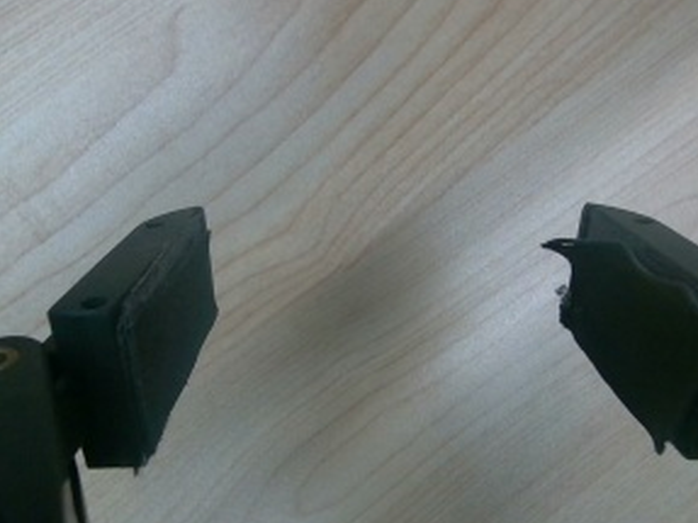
Estimate depth: the spot at pixel (361, 20).
Somewhere near 0.146 metres.
Give me the range from the camera to the spot at pixel (83, 88).
Looks like 0.142 metres.
For this image, is the spot at pixel (558, 375) less than 0.1 metres away from the camera? (yes/no)
no
Could you tell me how far apart the spot at pixel (558, 375) and the spot at pixel (567, 37) really are?
I get 0.097 metres.
How far off is the spot at pixel (670, 485) from whoever took this picture?
Close to 0.150 metres.
camera to the spot at pixel (446, 271) distance pls
Approximately 0.147 metres.
